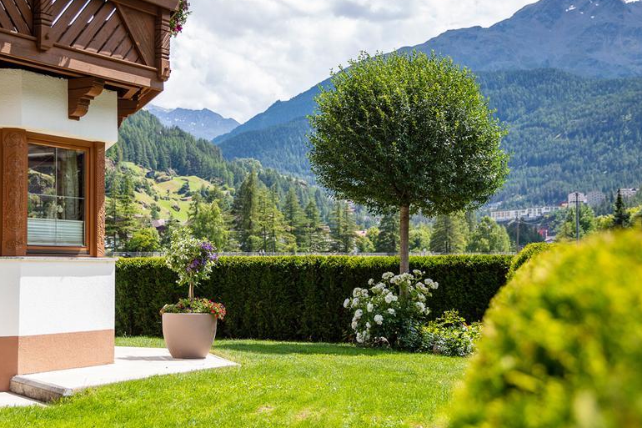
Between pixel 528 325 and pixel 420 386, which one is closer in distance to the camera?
pixel 528 325

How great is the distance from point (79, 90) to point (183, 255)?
3.75m

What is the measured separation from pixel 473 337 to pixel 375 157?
6079 millimetres

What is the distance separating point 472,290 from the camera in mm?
16379

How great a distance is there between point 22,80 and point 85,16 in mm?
1052

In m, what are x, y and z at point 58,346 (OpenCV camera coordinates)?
(-3.27, 1.65, 9.14)

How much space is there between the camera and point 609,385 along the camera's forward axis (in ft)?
3.46

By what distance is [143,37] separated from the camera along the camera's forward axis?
9.45 meters

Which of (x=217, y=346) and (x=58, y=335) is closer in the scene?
(x=58, y=335)

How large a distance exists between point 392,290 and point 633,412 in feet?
47.8

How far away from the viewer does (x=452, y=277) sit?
54.2ft

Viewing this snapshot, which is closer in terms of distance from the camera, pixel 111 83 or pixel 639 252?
pixel 639 252

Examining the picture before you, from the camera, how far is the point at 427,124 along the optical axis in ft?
59.4

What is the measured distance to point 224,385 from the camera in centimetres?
826

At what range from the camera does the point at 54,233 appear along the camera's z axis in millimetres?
9349

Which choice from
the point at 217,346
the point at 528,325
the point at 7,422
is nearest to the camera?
the point at 528,325

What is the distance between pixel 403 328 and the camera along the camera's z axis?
48.5 feet

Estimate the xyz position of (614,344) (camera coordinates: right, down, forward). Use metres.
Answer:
(0.53, 0.23, 1.38)

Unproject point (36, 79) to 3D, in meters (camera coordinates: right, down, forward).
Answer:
(-3.40, -1.60, 8.78)

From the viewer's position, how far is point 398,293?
1555cm

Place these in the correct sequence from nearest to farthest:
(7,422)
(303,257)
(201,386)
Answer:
(7,422), (201,386), (303,257)

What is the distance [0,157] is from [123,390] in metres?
3.18

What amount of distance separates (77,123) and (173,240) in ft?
10.9
